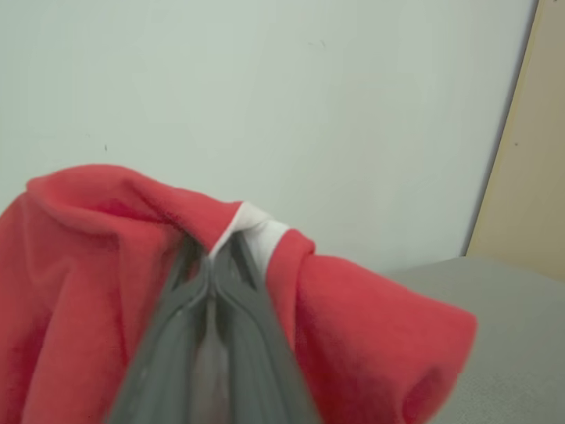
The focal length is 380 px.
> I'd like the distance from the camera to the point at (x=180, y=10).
58.1 centimeters
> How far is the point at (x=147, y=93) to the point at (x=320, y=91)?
39.6 centimeters
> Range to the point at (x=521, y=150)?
115.3 centimeters
